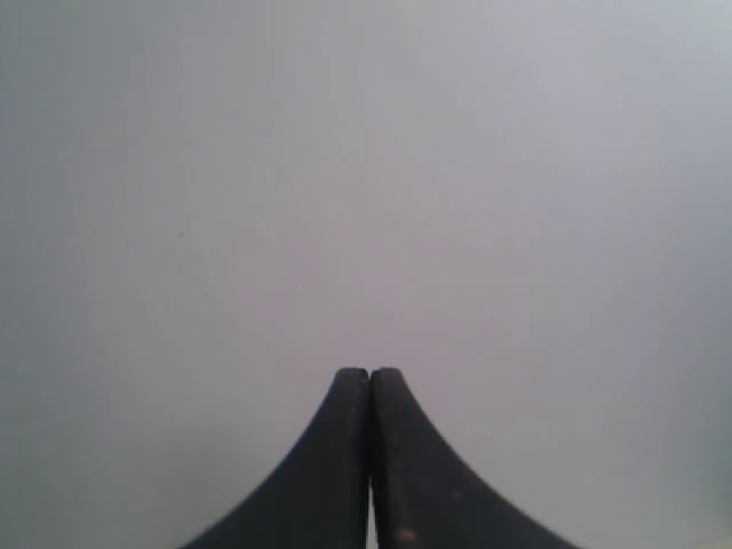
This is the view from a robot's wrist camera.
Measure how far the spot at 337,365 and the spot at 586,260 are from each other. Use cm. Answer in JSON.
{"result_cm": 27.5}

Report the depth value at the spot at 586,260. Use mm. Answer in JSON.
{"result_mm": 581}

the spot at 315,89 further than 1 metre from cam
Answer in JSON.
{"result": false}

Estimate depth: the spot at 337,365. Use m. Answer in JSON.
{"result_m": 0.552}

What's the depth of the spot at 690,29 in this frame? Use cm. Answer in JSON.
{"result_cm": 56.6}

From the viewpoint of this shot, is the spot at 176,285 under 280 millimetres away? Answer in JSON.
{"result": false}

